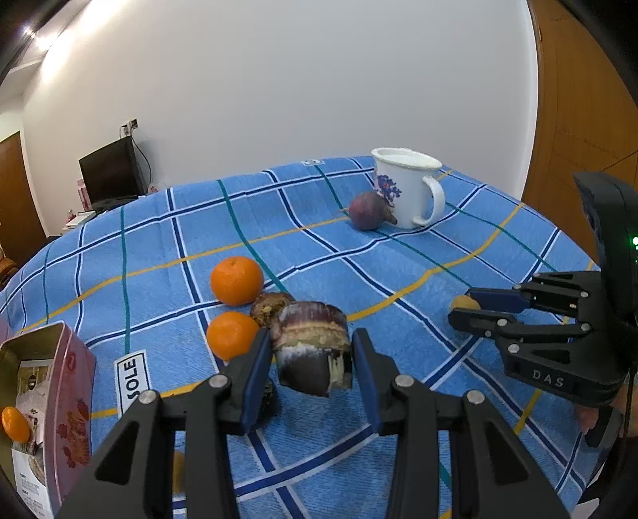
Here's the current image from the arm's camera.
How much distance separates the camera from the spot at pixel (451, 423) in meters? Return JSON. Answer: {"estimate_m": 0.061}
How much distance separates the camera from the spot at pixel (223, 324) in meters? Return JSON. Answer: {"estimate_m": 0.152}
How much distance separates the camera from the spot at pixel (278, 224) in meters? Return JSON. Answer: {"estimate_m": 0.314}
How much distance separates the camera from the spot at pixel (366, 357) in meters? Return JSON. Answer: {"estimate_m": 0.093}
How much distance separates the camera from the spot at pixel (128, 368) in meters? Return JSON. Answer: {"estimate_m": 0.144}
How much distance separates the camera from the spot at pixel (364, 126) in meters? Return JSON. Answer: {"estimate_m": 1.002}
